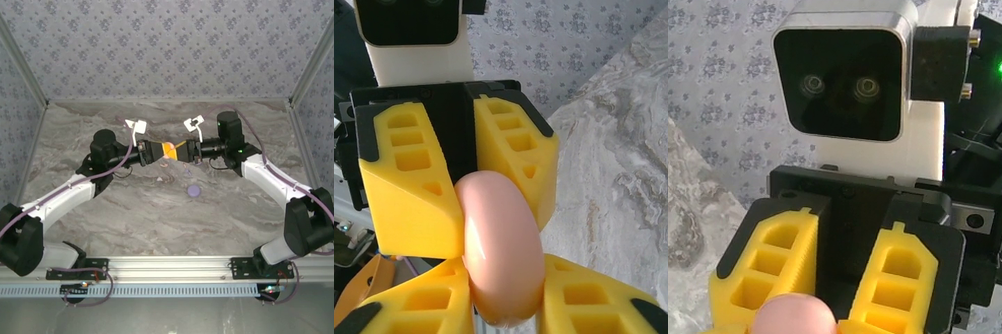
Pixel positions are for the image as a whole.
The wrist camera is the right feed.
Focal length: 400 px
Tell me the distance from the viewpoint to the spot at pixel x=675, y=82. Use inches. I'd estimate 29.3 inches.
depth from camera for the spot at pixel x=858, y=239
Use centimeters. That's 16.2 centimeters.
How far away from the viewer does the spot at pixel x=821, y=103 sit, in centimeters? 14.4 centimeters.
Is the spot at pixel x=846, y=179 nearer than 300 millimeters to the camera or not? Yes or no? Yes
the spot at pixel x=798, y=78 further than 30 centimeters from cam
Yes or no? No
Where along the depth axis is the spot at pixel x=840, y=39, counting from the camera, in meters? I'd estimate 0.126 meters.
